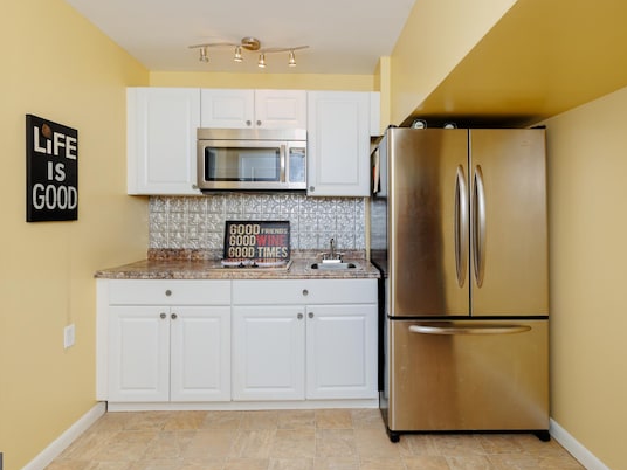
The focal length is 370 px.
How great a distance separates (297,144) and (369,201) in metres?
0.77

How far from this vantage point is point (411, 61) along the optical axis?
2.15m

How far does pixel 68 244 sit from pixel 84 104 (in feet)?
2.76

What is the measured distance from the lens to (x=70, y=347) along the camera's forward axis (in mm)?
2053

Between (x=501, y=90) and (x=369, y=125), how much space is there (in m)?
1.08

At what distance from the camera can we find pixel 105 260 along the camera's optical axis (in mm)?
2404

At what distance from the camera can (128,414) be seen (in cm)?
235

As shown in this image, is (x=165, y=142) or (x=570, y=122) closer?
(x=570, y=122)

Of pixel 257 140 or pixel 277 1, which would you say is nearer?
pixel 277 1

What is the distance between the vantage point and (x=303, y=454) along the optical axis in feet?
6.56

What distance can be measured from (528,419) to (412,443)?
25.6 inches

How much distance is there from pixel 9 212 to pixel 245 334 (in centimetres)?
141

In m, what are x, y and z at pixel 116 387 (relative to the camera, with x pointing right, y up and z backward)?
(-1.25, -0.96, -2.33)

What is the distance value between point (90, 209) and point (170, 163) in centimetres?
68

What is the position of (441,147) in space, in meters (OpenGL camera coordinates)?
(0.70, 0.48, -2.08)

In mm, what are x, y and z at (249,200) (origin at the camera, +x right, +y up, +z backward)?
(-525, 283, -3041)

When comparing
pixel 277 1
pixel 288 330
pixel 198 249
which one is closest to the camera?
pixel 277 1

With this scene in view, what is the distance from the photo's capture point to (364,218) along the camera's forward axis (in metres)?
3.08

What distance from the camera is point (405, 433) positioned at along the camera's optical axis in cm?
219

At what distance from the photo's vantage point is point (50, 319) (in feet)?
6.19

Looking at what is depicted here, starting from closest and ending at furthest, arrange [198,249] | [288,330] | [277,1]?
[277,1], [288,330], [198,249]

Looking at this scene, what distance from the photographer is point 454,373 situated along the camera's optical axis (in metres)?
2.12

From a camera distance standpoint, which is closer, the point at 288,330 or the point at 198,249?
the point at 288,330
